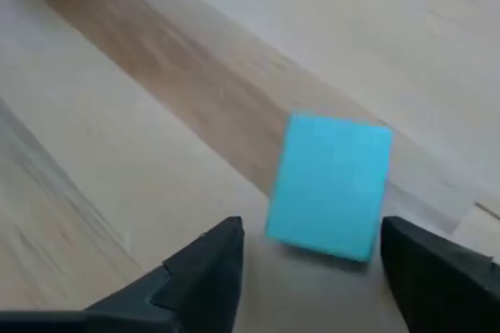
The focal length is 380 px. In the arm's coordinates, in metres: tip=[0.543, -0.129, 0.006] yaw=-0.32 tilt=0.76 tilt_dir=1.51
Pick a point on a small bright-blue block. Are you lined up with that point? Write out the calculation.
Small bright-blue block: at (332, 171)
Spot straight below the gripper: (318, 233)
Gap right in the picture ≈ 0.006 m
Gap up in the picture ≈ 0.014 m
Picture right, in the arm's axes = (cos(yaw), sin(yaw)) = (cos(-0.32), sin(-0.32)) = (0.949, -0.315)
Picture up, in the arm's axes = (-sin(yaw), cos(yaw)) = (0.315, 0.949)
Move = gap right × picture right + gap up × picture up = 0.006 × (0.949, -0.315) + 0.014 × (0.315, 0.949) = (0.010, 0.011) m
New position = tip + move = (0.543, -0.129) + (0.010, 0.011) = (0.553, -0.118) m
Distance to move = √(0.010² + 0.011²) = 0.015 m
Lined up (within 0.02 m)? 0.015 < 0.02, so yes
